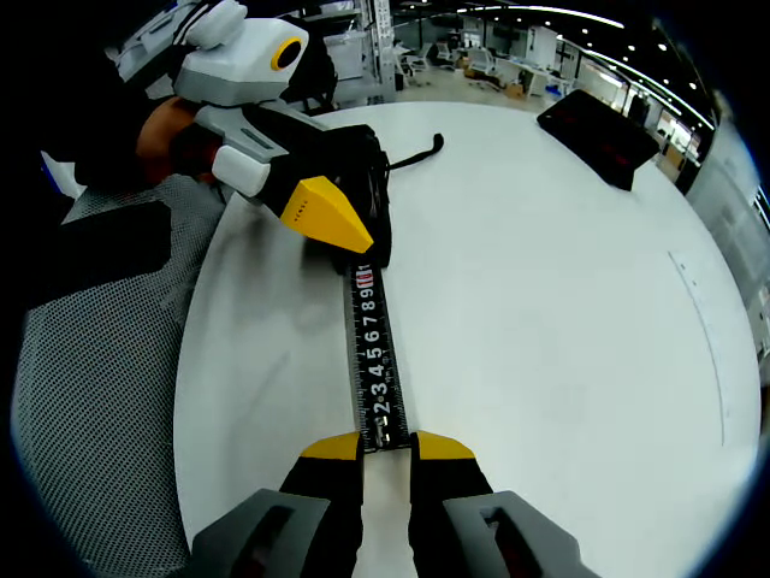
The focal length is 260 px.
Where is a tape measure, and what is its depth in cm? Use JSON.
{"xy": [378, 400], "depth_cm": 11.4}
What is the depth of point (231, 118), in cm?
10.9
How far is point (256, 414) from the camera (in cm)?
13.4
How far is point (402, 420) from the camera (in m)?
0.109
